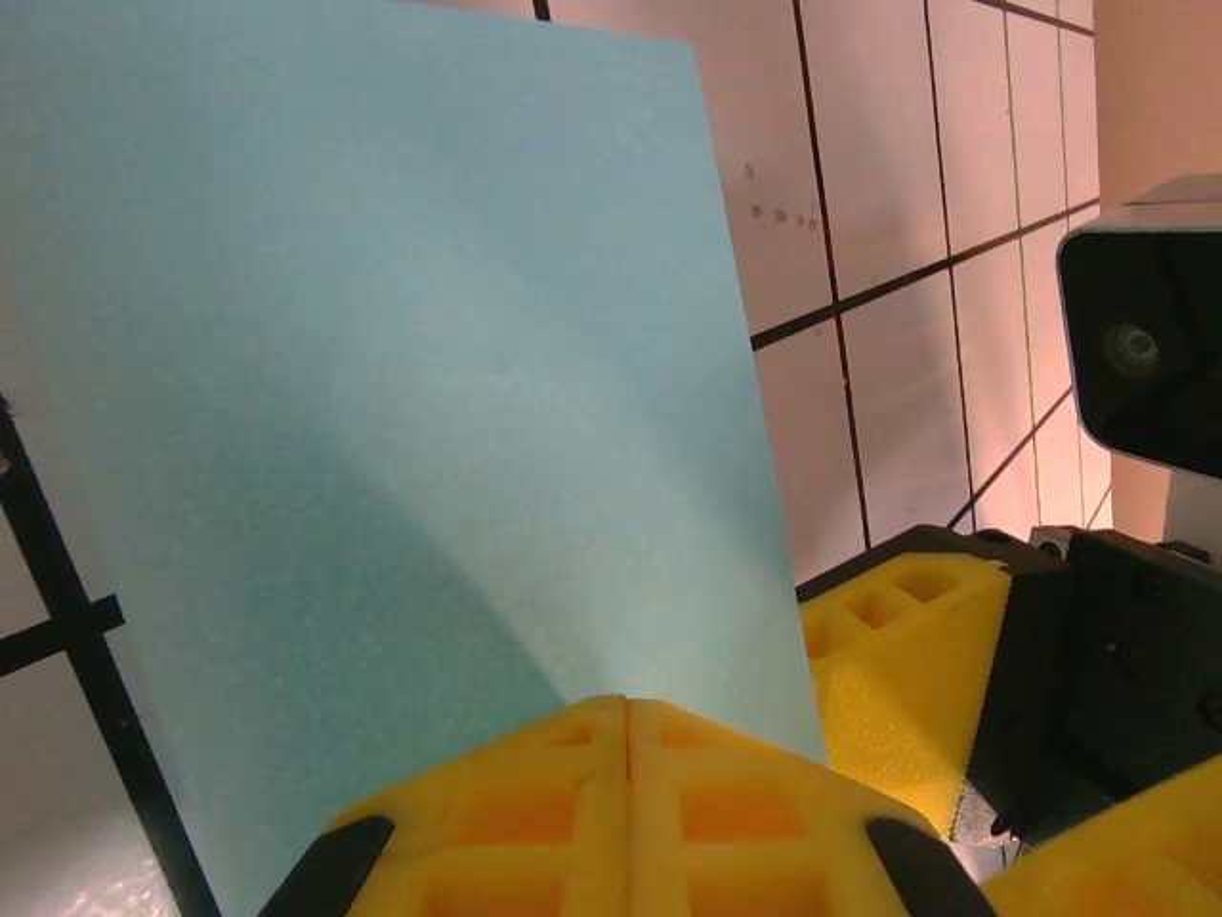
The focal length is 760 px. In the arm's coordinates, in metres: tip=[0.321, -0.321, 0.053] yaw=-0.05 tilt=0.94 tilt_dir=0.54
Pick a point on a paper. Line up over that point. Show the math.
Paper: pixel (371, 277)
Going straight down, the gripper lands at: (465, 689)
Gap right in the picture ≈ -0.013 m
Gap up in the picture ≈ 0.061 m
Picture right, in the arm's axes = (cos(yaw), sin(yaw)) = (cos(-0.05), sin(-0.05)) = (0.999, -0.050)
Picture up, in the arm's axes = (-sin(yaw), cos(yaw)) = (0.050, 0.999)
Move = gap right × picture right + gap up × picture up = -0.013 × (0.999, -0.050) + 0.061 × (0.050, 0.999) = (-0.010, 0.062) m
New position = tip + move = (0.321, -0.321) + (-0.010, 0.062) = (0.311, -0.259) m
Length of the move = √((-0.010)² + 0.062²) = 0.063 m
Lined up before the move (within 0.02 m)? 0.063 ≥ 0.02, so no
